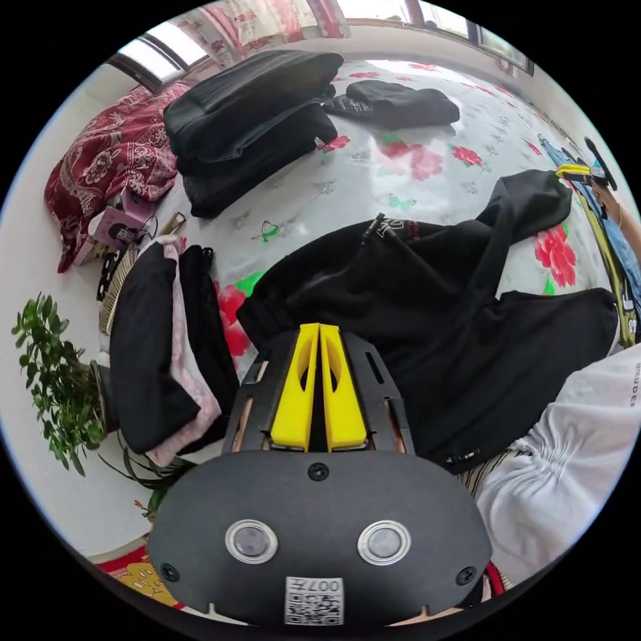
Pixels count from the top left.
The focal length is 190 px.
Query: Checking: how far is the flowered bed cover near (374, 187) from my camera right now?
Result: 10.4 inches
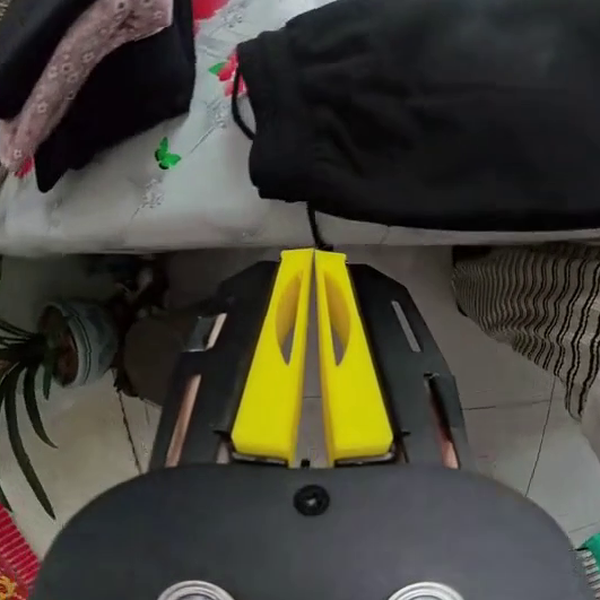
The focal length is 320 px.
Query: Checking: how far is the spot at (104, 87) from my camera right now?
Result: 8.7 inches
